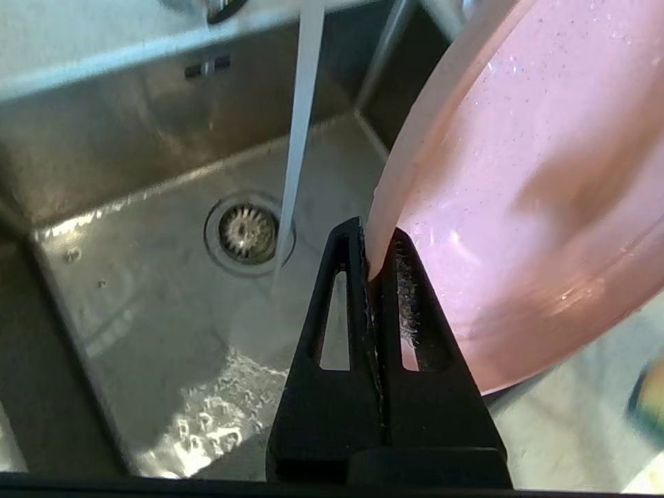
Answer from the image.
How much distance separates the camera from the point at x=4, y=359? 12.0 inches.
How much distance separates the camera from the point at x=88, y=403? 16.6 inches.
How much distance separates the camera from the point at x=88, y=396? 17.0 inches.
